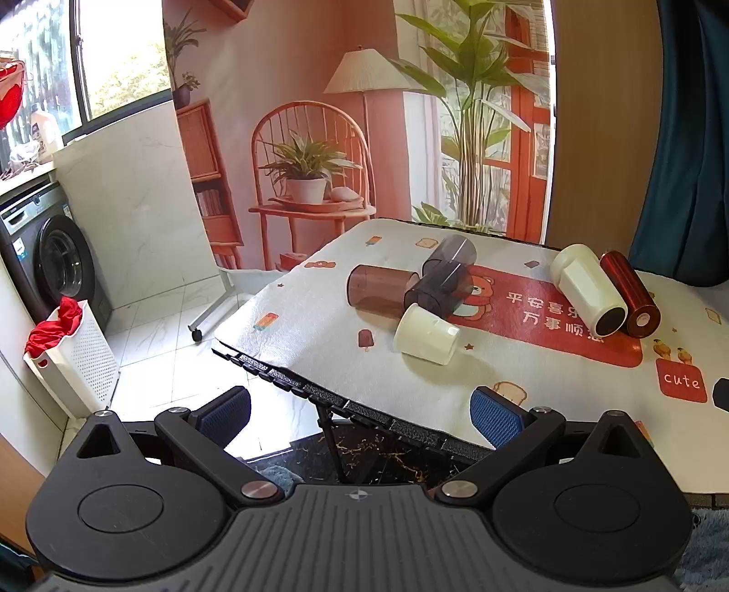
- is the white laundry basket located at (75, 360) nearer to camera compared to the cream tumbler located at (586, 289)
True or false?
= false
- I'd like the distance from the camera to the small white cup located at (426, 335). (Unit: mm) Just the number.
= 393
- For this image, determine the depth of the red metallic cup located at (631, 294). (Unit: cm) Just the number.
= 41
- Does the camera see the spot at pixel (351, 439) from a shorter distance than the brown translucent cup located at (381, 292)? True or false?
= false
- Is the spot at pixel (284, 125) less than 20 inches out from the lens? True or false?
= false
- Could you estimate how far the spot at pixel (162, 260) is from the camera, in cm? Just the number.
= 160
